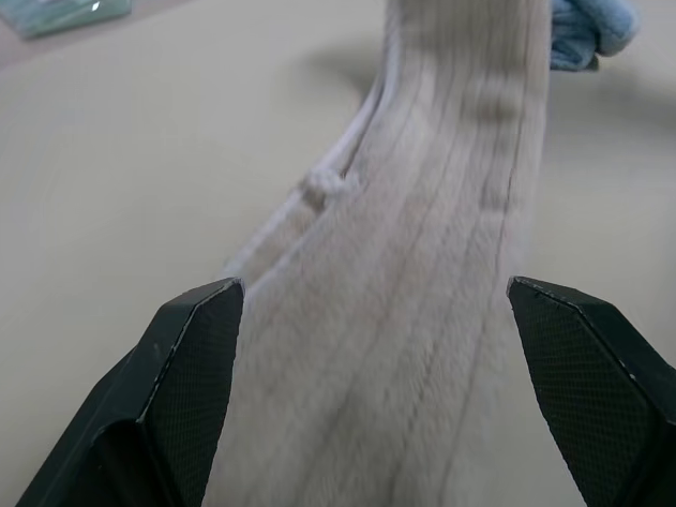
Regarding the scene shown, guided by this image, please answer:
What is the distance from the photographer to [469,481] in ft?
0.391

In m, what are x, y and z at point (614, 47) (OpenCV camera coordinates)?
(0.213, -0.159, 0.322)

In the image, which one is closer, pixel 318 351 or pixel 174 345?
pixel 174 345

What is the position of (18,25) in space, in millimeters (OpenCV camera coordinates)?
(-346, -248, 453)

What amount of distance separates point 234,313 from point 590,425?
0.073m

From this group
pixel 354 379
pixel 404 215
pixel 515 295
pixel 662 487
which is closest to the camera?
pixel 662 487

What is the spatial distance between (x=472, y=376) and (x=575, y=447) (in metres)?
0.069

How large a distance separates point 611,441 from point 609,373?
0.011m

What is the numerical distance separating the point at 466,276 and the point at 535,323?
0.086 m

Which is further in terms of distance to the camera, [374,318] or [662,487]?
[374,318]

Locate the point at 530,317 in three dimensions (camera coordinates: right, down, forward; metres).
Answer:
(0.042, 0.014, 0.092)

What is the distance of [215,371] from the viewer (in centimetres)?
8.1

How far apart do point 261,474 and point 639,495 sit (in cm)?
9.4

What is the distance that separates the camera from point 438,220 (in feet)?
0.648

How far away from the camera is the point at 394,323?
0.160 metres

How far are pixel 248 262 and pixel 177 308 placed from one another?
108 millimetres

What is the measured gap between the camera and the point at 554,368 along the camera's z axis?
8.2 centimetres

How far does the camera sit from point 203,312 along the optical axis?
0.077 metres

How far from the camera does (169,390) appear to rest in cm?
6.2

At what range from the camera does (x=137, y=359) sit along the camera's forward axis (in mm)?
63

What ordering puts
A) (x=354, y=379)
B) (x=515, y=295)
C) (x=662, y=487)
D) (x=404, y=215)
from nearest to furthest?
1. (x=662, y=487)
2. (x=515, y=295)
3. (x=354, y=379)
4. (x=404, y=215)

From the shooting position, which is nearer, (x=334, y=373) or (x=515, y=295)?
(x=515, y=295)

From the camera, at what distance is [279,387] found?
14.1cm
